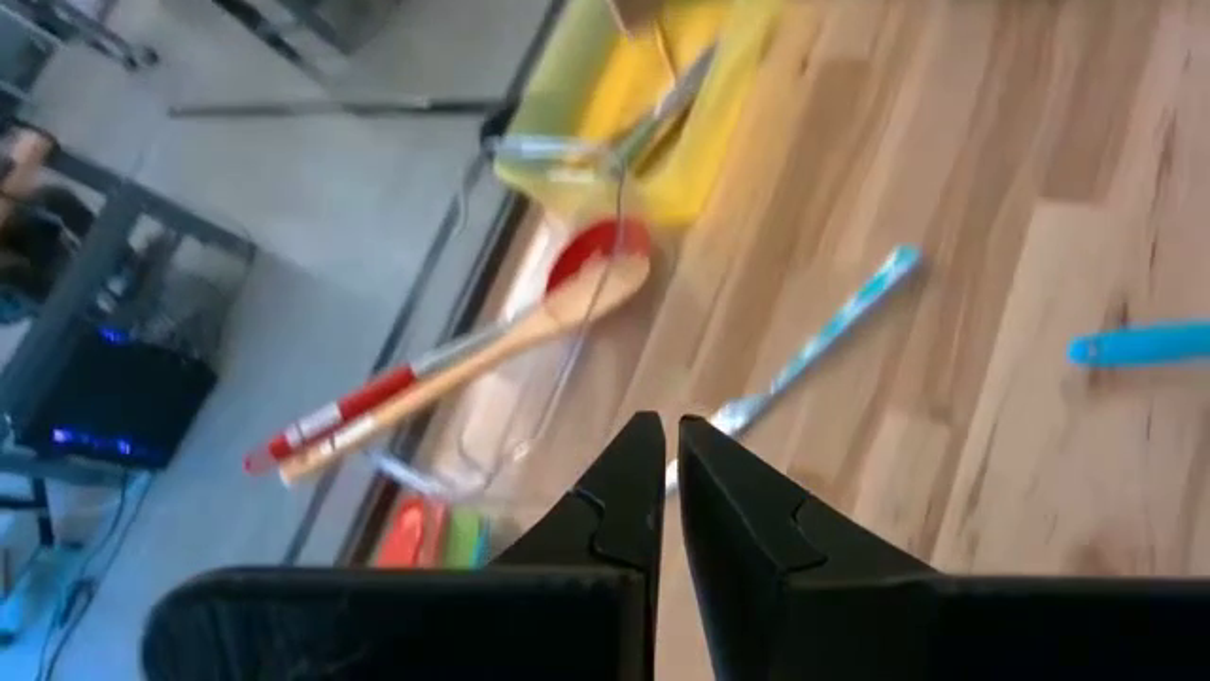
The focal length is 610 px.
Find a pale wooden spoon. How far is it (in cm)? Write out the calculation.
Position in the image: (570, 309)
Opposite edges: (280, 464), (649, 259)
Apparent size = √((649 - 280)² + (464 - 259)²) = 422 px
Actual size ≈ 29.9 cm
Distance from the camera = focal length × actual size / apparent size = 610 × 29.9 / 422 = 43.2 cm
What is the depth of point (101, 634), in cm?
236.2
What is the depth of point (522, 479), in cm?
48.6
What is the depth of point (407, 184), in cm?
236.2
